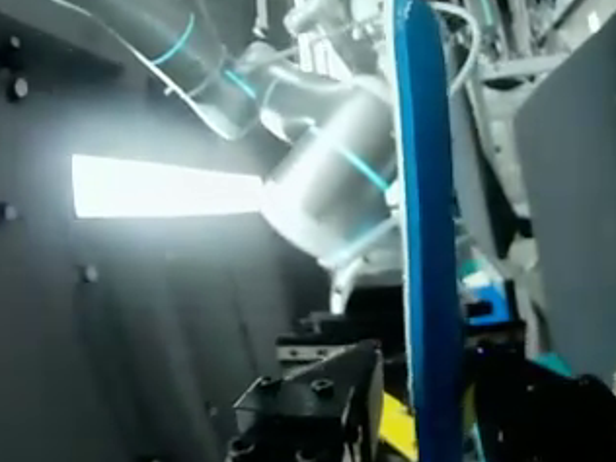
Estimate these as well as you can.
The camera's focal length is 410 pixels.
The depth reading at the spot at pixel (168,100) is 3.31 meters.
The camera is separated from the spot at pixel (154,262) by 3.16 meters.
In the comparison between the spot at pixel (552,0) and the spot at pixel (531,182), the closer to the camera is the spot at pixel (531,182).
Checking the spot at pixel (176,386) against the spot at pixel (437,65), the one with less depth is the spot at pixel (437,65).
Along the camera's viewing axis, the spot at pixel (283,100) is 0.50 meters out.
